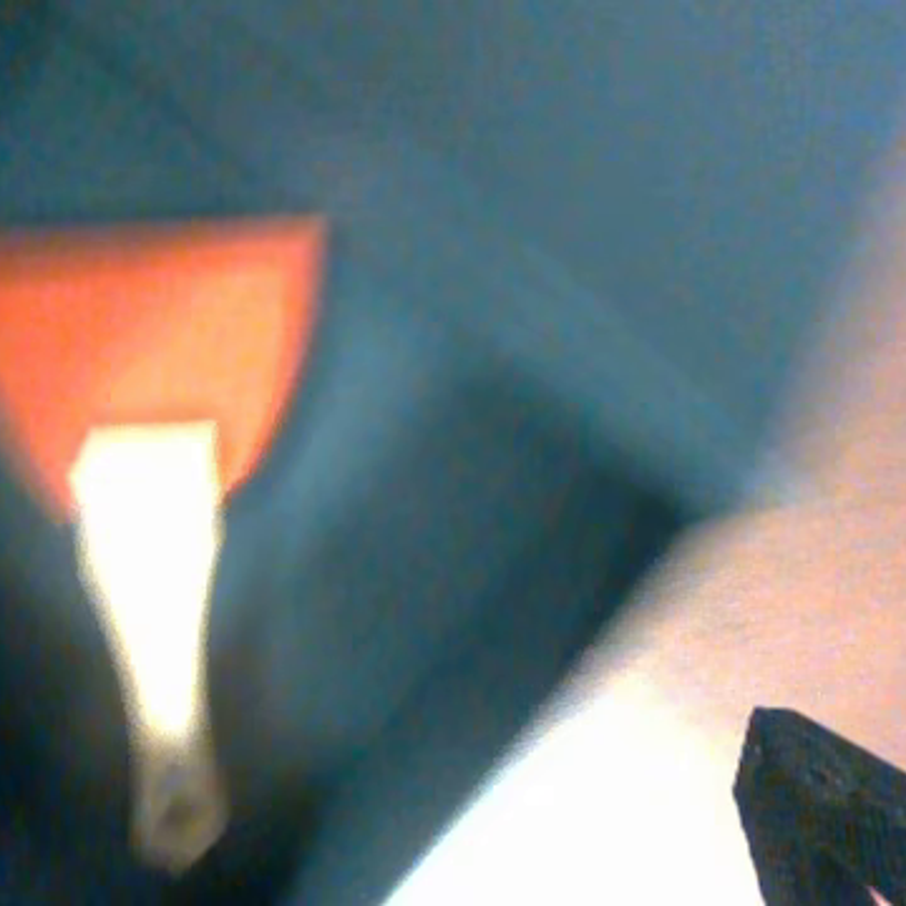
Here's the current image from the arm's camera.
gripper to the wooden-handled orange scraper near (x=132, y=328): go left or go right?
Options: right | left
left
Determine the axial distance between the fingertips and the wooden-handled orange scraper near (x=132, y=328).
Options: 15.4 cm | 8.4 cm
15.4 cm
